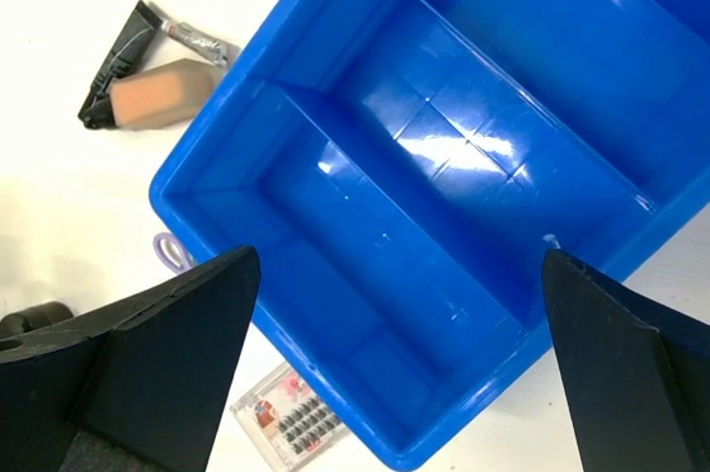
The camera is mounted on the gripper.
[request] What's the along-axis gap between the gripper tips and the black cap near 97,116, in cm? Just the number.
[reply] 18.1
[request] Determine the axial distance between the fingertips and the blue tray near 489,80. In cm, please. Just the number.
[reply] 15.5
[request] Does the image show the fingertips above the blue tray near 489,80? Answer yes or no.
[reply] no
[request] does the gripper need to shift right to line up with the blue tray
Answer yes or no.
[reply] yes
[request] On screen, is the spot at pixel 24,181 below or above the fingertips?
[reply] above
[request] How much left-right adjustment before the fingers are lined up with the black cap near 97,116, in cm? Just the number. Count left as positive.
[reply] +22.0
